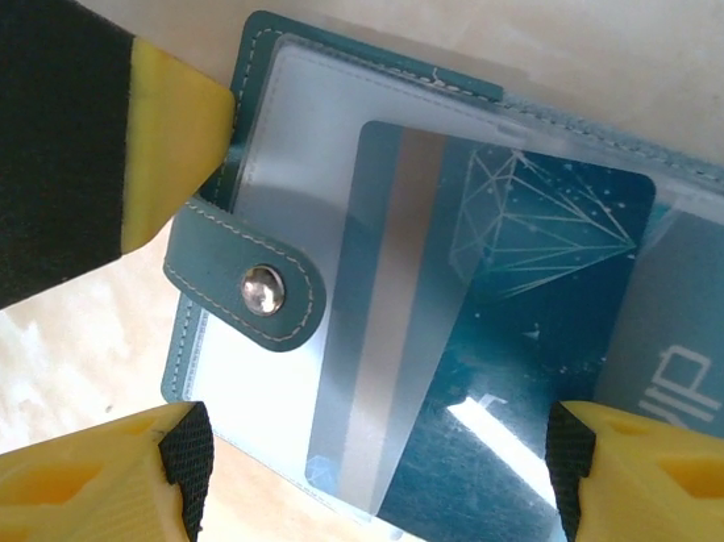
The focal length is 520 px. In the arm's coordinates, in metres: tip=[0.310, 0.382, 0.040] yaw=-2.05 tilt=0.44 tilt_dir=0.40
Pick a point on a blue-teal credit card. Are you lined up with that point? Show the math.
Blue-teal credit card: at (486, 265)
Going straight down, the gripper lands at: (408, 384)
Gap right in the image ≈ 0.016 m
Gap up in the image ≈ 0.028 m
Image right, in the arm's axes = (cos(yaw), sin(yaw)) = (cos(-2.05), sin(-2.05)) = (-0.461, -0.887)
Image up, in the arm's axes = (-sin(yaw), cos(yaw)) = (0.887, -0.461)
Move = gap right × image right + gap up × image up = 0.016 × (-0.461, -0.887) + 0.028 × (0.887, -0.461) = (0.017, -0.027) m
Target = tip + move = (0.310, 0.382) + (0.017, -0.027) = (0.327, 0.355) m
Length of the move = √(0.017² + (-0.027)²) = 0.032 m
Lined up (within 0.02 m)? 0.032 ≥ 0.02, so no
